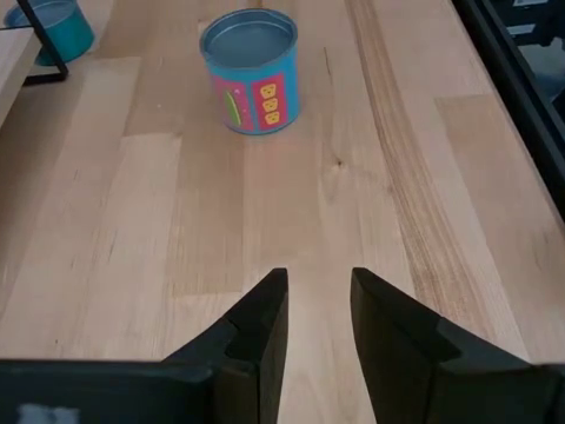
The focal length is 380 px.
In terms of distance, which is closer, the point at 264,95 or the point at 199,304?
the point at 199,304

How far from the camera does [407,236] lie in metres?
0.23

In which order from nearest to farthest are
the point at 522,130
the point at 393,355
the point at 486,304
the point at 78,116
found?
1. the point at 393,355
2. the point at 486,304
3. the point at 522,130
4. the point at 78,116

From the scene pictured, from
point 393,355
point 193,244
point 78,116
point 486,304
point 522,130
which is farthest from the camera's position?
point 78,116

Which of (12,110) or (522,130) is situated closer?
(522,130)

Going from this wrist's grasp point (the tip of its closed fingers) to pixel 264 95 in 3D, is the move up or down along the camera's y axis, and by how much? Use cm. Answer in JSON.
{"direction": "up", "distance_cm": 9.5}

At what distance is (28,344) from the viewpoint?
0.21 metres

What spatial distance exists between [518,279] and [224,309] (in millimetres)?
165

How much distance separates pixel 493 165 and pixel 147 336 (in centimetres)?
23.7

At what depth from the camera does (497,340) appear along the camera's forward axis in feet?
0.64

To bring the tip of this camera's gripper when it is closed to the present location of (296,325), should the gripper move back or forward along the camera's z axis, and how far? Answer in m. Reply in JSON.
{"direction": "forward", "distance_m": 0.096}

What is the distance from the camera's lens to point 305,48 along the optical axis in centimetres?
32.7

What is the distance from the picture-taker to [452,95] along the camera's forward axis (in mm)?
283

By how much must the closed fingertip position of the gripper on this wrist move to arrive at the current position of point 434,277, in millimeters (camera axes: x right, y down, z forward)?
(76, 17, 105)

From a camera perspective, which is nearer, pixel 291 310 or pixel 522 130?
pixel 291 310

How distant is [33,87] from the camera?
0.33m

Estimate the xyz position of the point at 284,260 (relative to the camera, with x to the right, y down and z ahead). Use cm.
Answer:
(0.1, 2.9, 22.5)

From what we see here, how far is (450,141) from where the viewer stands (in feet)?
0.85

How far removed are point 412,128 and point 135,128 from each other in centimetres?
20.5

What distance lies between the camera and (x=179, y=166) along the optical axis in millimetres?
269

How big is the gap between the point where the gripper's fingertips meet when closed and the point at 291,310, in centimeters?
10.6

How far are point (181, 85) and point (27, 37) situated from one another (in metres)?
0.12

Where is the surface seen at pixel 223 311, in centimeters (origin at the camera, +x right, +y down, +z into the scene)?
(-3.3, 5.5, 21.2)

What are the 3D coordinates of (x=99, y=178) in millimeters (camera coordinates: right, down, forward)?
(-130, -24, 269)

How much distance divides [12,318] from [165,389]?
23.7 cm

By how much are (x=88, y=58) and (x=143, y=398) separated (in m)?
0.39

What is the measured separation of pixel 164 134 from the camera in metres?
0.29
